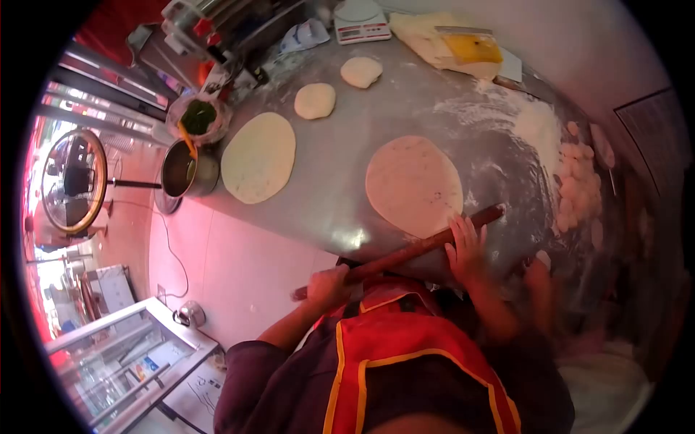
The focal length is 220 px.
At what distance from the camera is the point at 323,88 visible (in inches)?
18.61

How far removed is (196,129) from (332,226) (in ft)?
1.70

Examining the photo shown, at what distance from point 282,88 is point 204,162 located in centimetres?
28.6

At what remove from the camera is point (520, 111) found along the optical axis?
483 mm

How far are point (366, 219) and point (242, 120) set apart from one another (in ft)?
1.41

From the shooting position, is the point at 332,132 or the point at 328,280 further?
the point at 332,132

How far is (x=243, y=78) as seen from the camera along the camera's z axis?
1.411ft

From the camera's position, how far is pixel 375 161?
495mm

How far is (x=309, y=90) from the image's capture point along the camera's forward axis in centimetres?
47.2

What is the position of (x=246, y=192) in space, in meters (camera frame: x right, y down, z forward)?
(-0.286, -0.069, 0.500)

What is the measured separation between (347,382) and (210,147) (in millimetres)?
623

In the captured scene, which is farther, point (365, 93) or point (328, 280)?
point (365, 93)

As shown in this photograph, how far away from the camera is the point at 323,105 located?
474 mm

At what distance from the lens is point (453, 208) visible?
49.9 cm

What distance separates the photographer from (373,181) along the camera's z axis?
19.58 inches

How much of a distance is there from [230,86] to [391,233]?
629 millimetres

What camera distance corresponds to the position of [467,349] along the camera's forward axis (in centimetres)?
22.3

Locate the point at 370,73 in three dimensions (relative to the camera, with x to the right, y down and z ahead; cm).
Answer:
(2.3, -36.3, 46.4)

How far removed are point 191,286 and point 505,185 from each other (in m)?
1.98

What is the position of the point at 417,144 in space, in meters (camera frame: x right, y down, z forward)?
(0.131, -0.177, 0.488)
